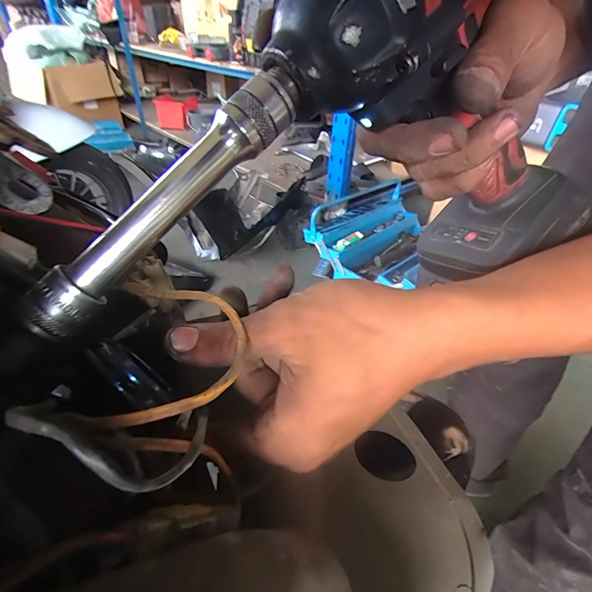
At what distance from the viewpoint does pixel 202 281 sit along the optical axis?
1.326 m

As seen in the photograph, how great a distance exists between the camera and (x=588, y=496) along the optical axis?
0.426m

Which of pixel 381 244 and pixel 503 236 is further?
pixel 381 244

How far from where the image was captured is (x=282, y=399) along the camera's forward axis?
0.156m

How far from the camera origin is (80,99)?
7.592 feet

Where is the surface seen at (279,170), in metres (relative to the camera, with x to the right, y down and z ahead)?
(-0.084, -0.651, 1.882)

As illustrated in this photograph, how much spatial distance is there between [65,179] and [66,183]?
0.017 metres

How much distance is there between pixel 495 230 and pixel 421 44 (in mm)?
119

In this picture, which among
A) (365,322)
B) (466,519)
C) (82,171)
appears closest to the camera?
(365,322)

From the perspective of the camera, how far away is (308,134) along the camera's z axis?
2.112m

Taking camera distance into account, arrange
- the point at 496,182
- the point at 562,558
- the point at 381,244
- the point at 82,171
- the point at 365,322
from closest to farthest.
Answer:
1. the point at 365,322
2. the point at 496,182
3. the point at 562,558
4. the point at 82,171
5. the point at 381,244

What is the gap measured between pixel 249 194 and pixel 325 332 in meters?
1.546

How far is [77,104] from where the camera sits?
2.229 m

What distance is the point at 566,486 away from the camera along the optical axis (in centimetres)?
47.2

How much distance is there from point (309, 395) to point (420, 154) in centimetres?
12.6

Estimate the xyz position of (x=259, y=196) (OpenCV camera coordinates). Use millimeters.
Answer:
(-164, -441, 1598)

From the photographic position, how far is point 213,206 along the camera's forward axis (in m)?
1.171

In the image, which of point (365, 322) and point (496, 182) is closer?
point (365, 322)

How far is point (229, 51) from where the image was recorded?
67.28 inches

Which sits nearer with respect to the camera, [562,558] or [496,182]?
[496,182]

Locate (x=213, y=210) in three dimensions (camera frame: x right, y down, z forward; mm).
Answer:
(-270, -279, 1178)

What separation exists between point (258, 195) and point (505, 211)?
146.2 cm

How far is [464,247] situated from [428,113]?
0.282 ft
